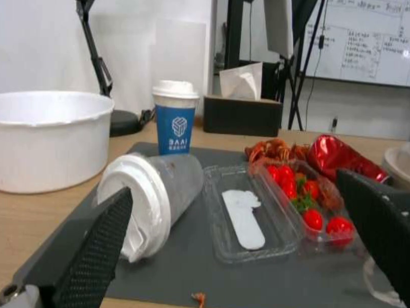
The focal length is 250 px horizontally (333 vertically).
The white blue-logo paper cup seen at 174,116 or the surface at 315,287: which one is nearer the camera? surface at 315,287
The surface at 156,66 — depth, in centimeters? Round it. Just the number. 76
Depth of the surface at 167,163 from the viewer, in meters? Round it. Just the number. 0.31
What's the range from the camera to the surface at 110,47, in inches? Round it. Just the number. 31
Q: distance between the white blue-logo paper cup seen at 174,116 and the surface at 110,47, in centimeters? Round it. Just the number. 48
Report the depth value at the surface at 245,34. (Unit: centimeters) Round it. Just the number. 238
